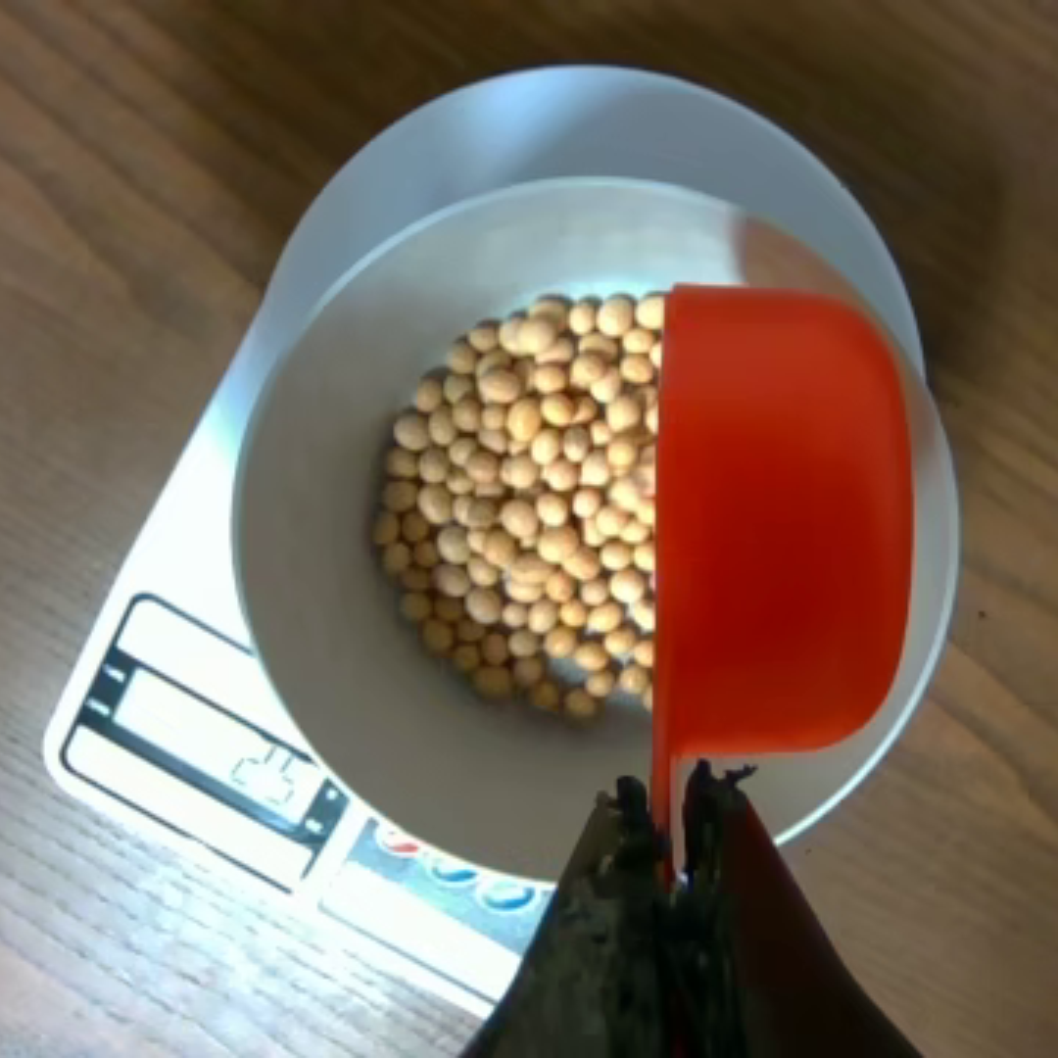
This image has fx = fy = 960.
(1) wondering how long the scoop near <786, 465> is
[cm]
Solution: approximately 5.4cm
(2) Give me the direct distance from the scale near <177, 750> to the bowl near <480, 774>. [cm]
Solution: approximately 9.6cm
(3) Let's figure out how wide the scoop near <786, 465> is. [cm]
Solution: approximately 2.9cm
